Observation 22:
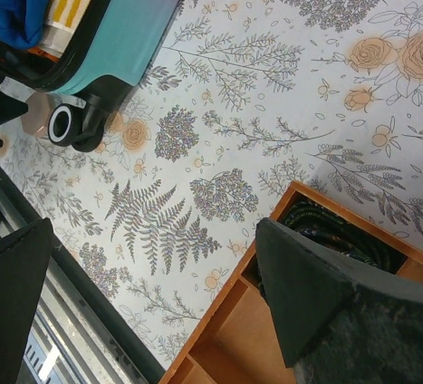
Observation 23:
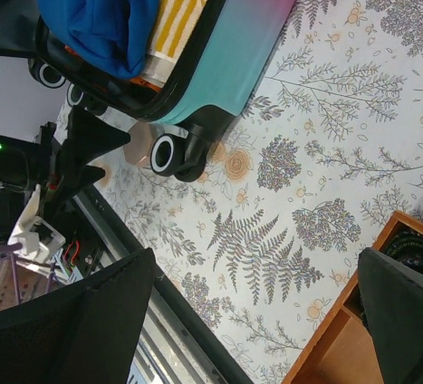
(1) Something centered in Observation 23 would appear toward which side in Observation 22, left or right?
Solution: left
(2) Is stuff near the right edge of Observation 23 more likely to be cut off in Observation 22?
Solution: no
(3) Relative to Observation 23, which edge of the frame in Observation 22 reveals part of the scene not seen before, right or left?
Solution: right
